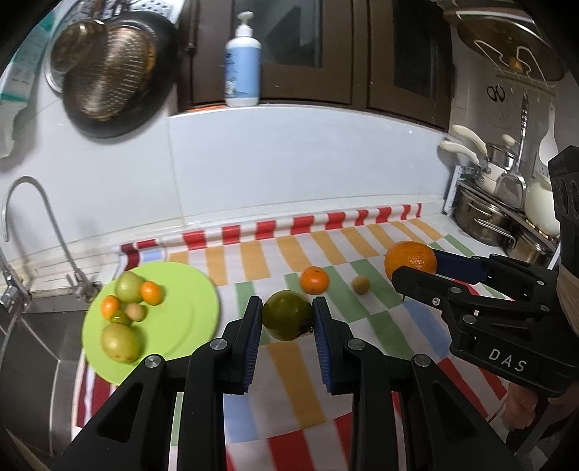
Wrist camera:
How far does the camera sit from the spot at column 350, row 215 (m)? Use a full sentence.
Relative to the camera, the spot at column 350, row 215 sits at a depth of 0.463 meters.

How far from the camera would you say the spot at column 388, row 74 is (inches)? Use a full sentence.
The range from the camera to the spot at column 388, row 74 is 15.0 inches.

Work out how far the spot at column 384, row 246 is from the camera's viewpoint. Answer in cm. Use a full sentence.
In camera coordinates, the spot at column 384, row 246 has a depth of 42.5 centimeters.

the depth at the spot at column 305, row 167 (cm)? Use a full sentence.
Relative to the camera, the spot at column 305, row 167 sits at a depth of 40.4 centimeters.

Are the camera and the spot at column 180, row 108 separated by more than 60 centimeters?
no

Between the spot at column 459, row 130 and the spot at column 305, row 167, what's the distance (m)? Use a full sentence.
Between the spot at column 459, row 130 and the spot at column 305, row 167, the distance is 0.420 meters.

